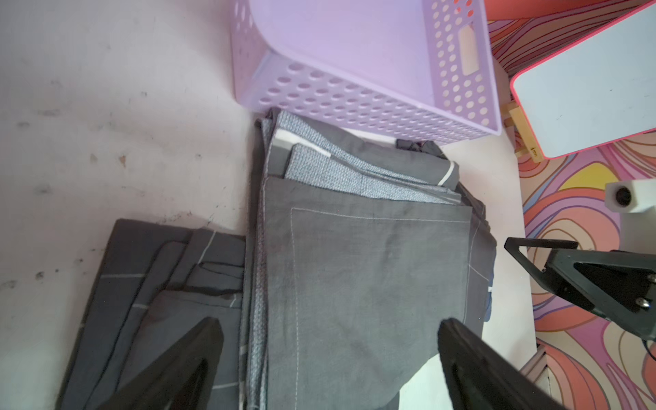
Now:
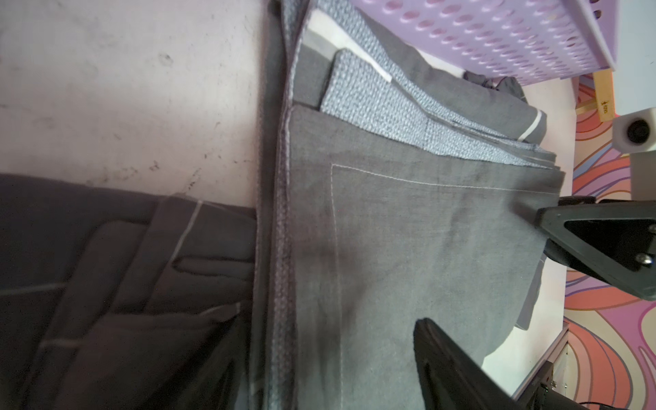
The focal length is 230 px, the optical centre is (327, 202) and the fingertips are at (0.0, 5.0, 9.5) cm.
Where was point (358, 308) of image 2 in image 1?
[310, 297]
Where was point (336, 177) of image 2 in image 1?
[294, 215]
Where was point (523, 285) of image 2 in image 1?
[455, 293]
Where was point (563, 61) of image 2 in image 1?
[459, 131]
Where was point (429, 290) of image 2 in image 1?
[370, 294]
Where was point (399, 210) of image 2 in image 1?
[342, 236]
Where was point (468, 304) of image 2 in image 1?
[404, 306]
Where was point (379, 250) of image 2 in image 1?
[326, 261]
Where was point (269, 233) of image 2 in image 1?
[253, 249]
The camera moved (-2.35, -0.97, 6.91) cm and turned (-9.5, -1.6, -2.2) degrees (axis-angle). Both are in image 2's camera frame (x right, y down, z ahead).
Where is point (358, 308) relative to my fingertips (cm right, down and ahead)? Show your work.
In image 1: (310, 297)
Lens distortion: small
Without the rotation = (310, 297) rotated by (9.5, 1.6, 2.2) degrees = (314, 254)
Parallax in y = 254 - 308 = -54 px
Pixels from centre = 254 - 202 = 52 px
Depth = (focal length × move down - pixels from centre × move ahead) / parallax = (230 × (-0.97) - 52 × 6.91) / (-54) = (-223.1 - 359.32) / (-54) = -582.42 / (-54) = 10.8 cm
Right of the camera ≈ 1.4 cm
Down from the camera ≈ 4.7 cm
From the fingertips = (right, down, depth) - fingertips = (1.4, 4.7, 10.8) - (0.0, 5.0, 9.5) = (1.4, -0.3, 1.3) cm
Between the fingers? maybe
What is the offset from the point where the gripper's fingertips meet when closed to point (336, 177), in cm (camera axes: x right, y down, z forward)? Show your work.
In image 1: (294, 215)
Lens distortion: small
Without the rotation = (294, 215) rotated by (9.5, 1.6, 2.2) degrees = (301, 176)
Parallax in x = 301 - 336 = -35 px
Pixels from centre = 301 - 327 = -26 px
Depth = (focal length × move right - pixels from centre × move ahead) / parallax = (230 × (-2.35) - (-26) × 6.91) / (-35) = (-540.5 - (-179.66)) / (-35) = -360.84 / (-35) = 10.3 cm
Right of the camera = (x - centre x) × depth / focal length = (336 - 327) × 10.3 / 230 = 0.4 cm
Down from the camera = (y - centre y) × depth / focal length = (177 - 202) × 10.3 / 230 = -1.1 cm
From the fingertips = (right, down, depth) - fingertips = (0.4, -1.1, 10.3) - (0.0, 5.0, 9.5) = (0.4, -6.1, 0.8) cm
Between the fingers? no
